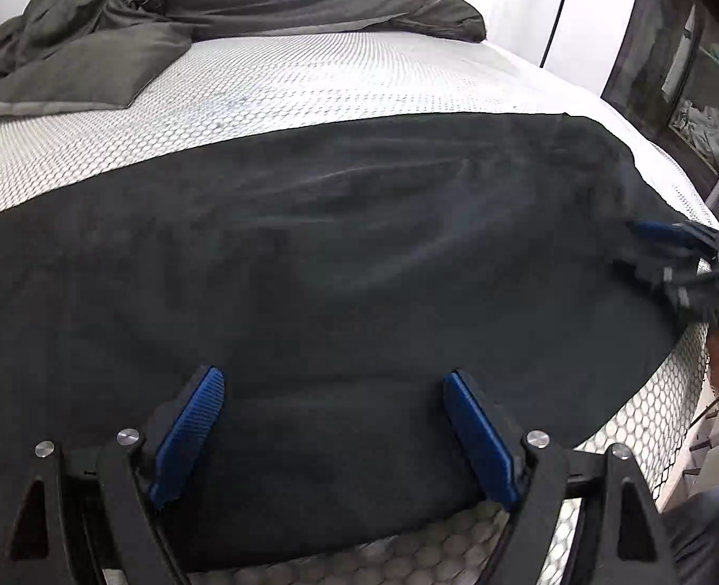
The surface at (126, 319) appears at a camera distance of 0.146 metres.
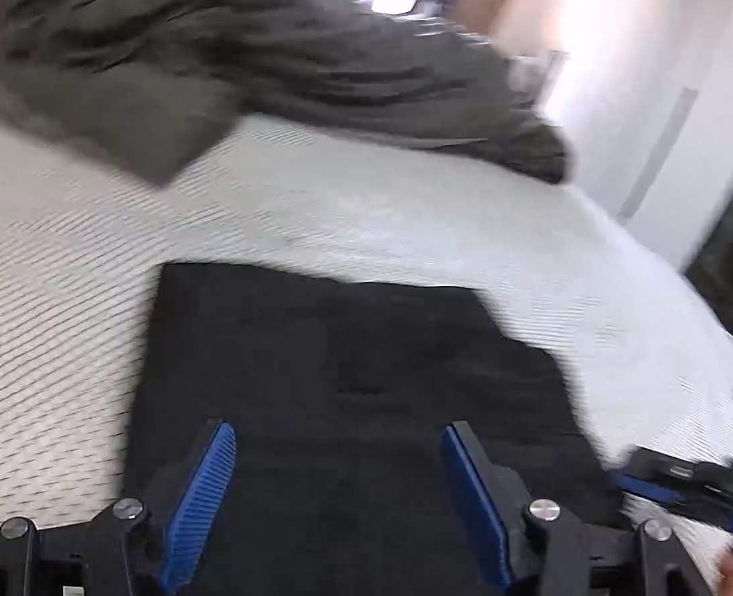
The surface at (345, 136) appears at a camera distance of 0.941 metres.
